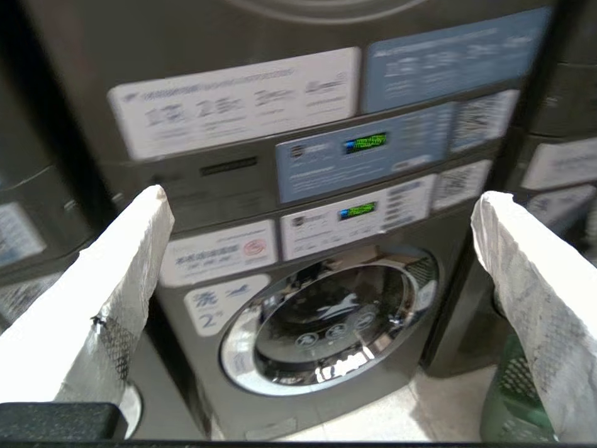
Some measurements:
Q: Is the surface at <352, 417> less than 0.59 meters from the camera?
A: No.
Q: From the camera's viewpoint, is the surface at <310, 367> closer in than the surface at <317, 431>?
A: Yes.
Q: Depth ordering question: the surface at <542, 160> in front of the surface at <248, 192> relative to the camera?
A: No.
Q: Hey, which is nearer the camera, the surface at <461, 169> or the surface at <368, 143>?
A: The surface at <368, 143>.
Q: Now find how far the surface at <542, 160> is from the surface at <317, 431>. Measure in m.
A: 1.069 meters.
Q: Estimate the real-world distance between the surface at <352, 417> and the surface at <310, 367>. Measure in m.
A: 0.489 meters.
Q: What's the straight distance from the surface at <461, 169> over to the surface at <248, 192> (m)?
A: 0.393 meters.
